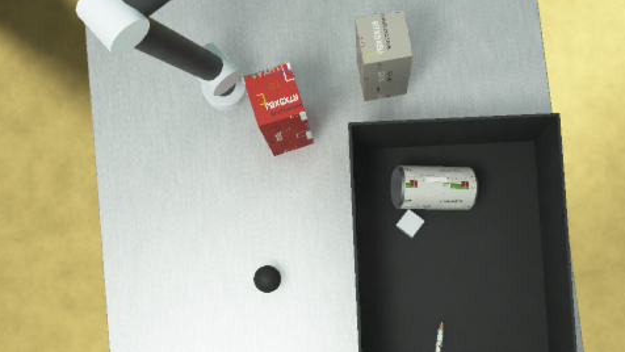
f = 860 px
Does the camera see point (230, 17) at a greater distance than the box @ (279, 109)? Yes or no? Yes.
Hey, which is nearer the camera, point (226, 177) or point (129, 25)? Point (129, 25).
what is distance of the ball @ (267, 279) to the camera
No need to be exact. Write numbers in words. One hundred thirty-two centimetres.
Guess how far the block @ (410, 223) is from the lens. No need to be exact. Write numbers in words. One hundred thirty-four centimetres.
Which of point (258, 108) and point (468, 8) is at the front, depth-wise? Point (258, 108).
